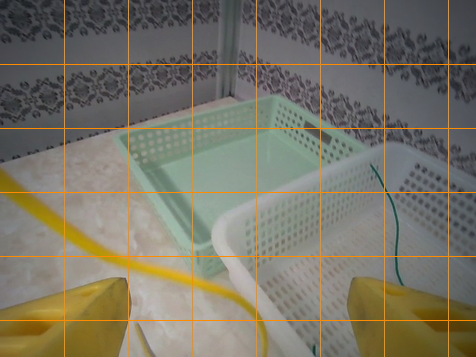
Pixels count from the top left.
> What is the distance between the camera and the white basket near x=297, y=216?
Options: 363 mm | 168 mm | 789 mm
363 mm
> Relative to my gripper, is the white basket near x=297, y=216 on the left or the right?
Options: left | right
right
